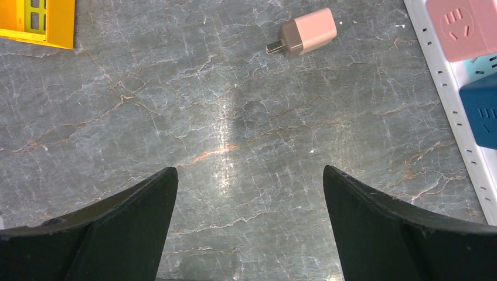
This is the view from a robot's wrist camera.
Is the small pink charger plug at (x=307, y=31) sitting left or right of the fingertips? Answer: right
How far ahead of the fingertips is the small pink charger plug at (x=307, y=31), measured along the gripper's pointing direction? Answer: roughly 12.7 centimeters
